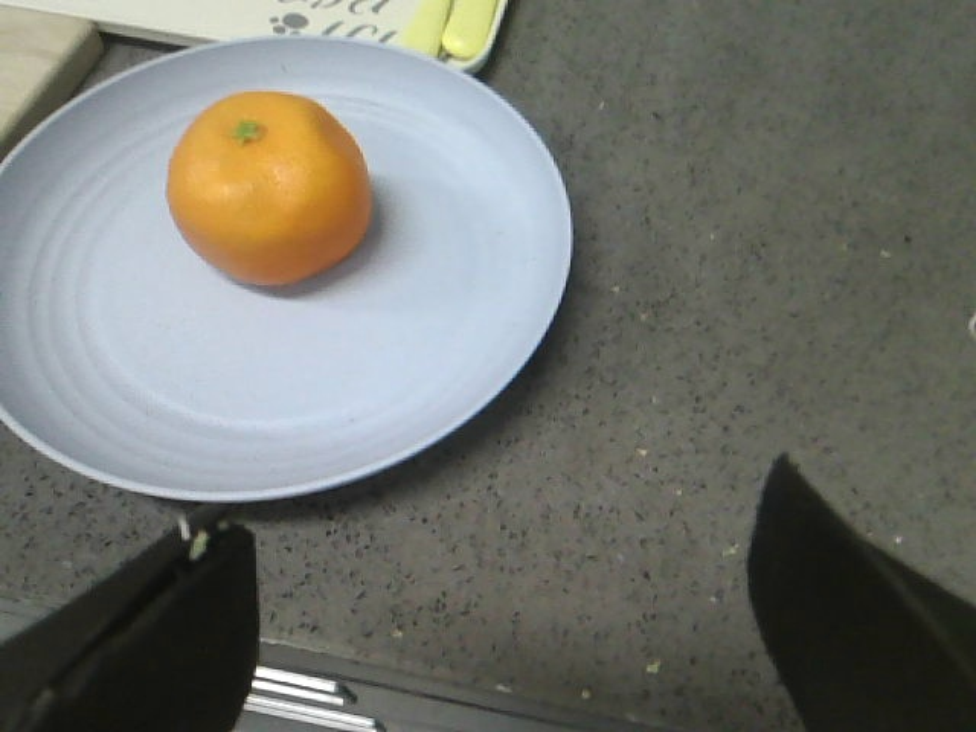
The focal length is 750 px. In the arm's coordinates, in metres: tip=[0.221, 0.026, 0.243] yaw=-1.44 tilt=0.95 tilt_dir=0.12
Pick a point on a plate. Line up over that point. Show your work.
Plate: pixel (427, 336)
Going straight down, the gripper lands at: (494, 701)
Offset right in the picture ≈ -0.024 m
Offset up in the picture ≈ 0.127 m
Picture right, in the arm's axes = (cos(yaw), sin(yaw)) = (cos(-1.44), sin(-1.44)) = (0.130, -0.991)
Picture up, in the arm's axes = (-sin(yaw), cos(yaw)) = (0.991, 0.130)
Move = offset right · picture right + offset up · picture up = -0.024 · (0.130, -0.991) + 0.127 · (0.991, 0.130) = (0.123, 0.040) m
Goal = tip + move = (0.221, 0.026) + (0.123, 0.040) = (0.344, 0.066) m
Length of the move = √(0.123² + 0.040²) = 0.129 m
Already lined up (within 0.02 m)? 0.129 ≥ 0.02, so no
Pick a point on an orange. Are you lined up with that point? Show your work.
Orange: pixel (269, 186)
Going straight down, the gripper lands at: (494, 701)
Offset right in the picture ≈ -0.075 m
Offset up in the picture ≈ 0.152 m
Picture right, in the arm's axes = (cos(yaw), sin(yaw)) = (cos(-1.44), sin(-1.44)) = (0.130, -0.991)
Picture up, in the arm's axes = (-sin(yaw), cos(yaw)) = (0.991, 0.130)
Move = offset right · picture right + offset up · picture up = -0.075 · (0.130, -0.991) + 0.152 · (0.991, 0.130) = (0.141, 0.094) m
Goal = tip + move = (0.221, 0.026) + (0.141, 0.094) = (0.362, 0.120) m
Length of the move = √(0.141² + 0.094²) = 0.169 m
Lined up (within 0.02 m)? 0.169 ≥ 0.02, so no
